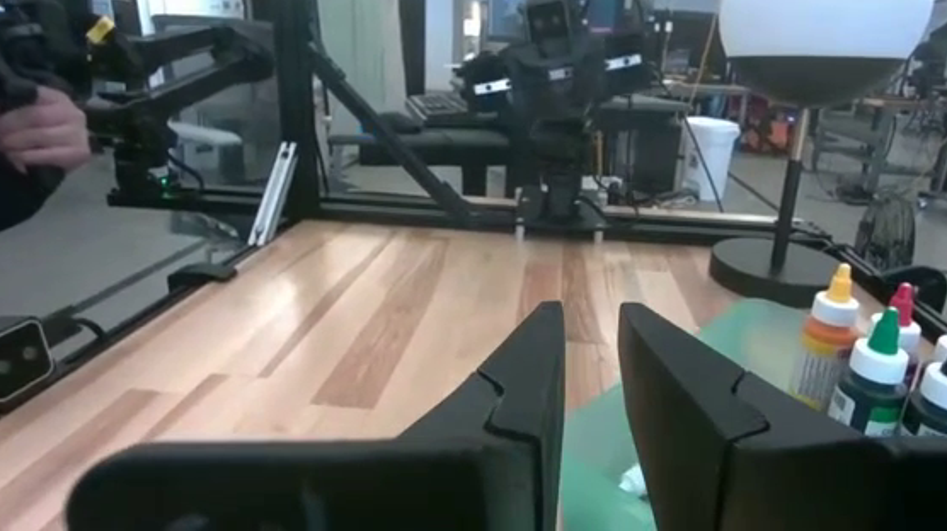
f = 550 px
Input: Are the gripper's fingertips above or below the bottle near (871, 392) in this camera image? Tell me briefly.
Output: The gripper's fingertips appear above the bottle near (871, 392) in the camera image.
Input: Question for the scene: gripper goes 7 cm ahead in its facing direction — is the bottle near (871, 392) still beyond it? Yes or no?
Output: yes
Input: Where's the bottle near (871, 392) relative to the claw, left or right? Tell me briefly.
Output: Relative to the gripper, the bottle near (871, 392) is on the right.
